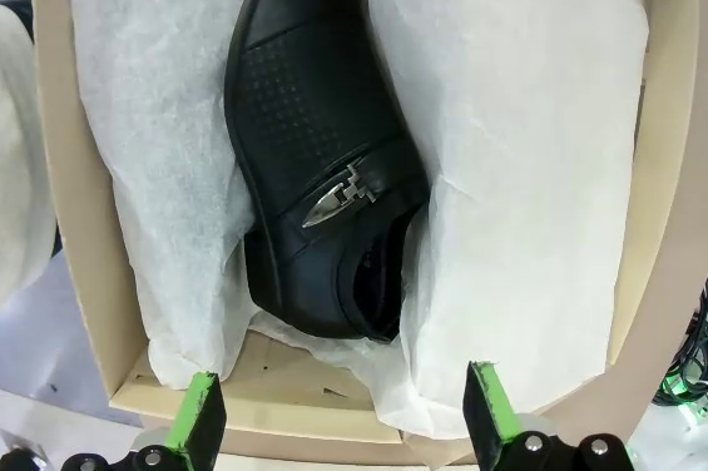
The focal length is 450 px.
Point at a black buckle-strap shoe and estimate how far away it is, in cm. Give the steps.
Location: (327, 155)
Opposite edges: (233, 146), (403, 123)
Size in the image = sqrt((403 - 233)^2 + (146 - 123)^2) = 172 px
True size ≈ 9.4 cm
Distance from the camera = focal length * true size / size in the image = 450 * 9.4 / 172 = 24.6 cm
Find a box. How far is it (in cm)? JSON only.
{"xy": [297, 407], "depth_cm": 29.9}
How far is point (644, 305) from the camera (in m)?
0.348
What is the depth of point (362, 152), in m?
0.235
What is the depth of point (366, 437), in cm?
27.1
